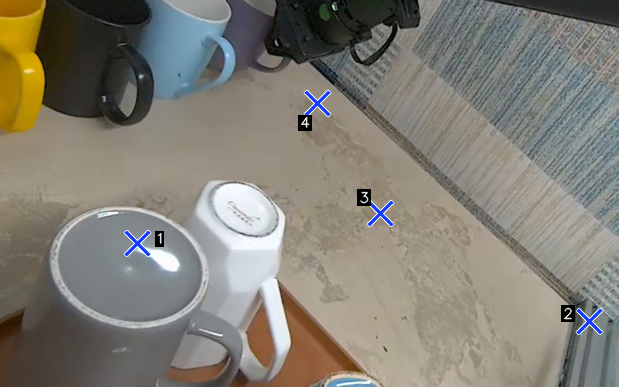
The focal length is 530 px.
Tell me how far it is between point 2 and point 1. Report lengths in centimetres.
63.0 centimetres
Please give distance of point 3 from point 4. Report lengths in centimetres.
19.3 centimetres
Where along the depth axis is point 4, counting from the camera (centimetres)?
75.5 centimetres
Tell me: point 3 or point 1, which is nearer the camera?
point 1
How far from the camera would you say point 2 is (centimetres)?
69.0 centimetres
